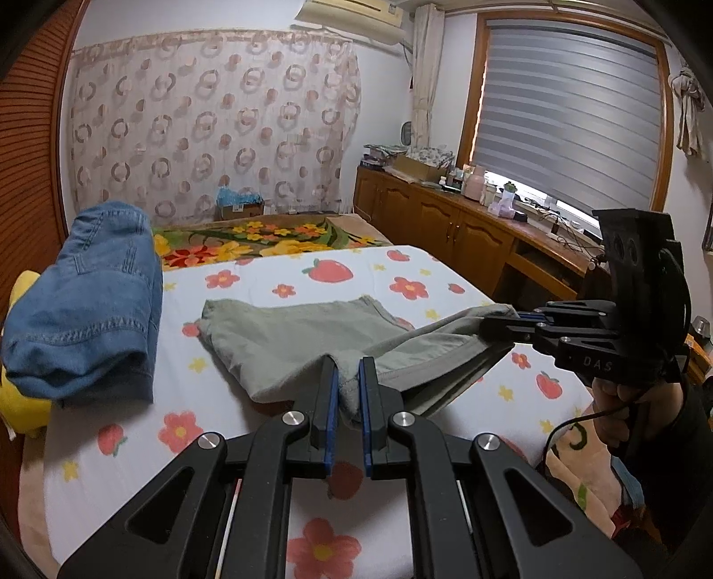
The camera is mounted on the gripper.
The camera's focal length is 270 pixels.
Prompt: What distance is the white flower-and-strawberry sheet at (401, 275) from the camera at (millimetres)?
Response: Approximately 474 millimetres

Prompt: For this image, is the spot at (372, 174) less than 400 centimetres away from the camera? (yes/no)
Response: Yes

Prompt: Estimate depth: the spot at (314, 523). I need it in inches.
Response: Approximately 5.8 inches

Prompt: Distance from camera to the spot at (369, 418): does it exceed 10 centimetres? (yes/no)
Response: No

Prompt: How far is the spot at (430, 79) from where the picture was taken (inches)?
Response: Approximately 63.1 inches

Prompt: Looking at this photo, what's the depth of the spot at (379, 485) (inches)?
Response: Approximately 7.1 inches

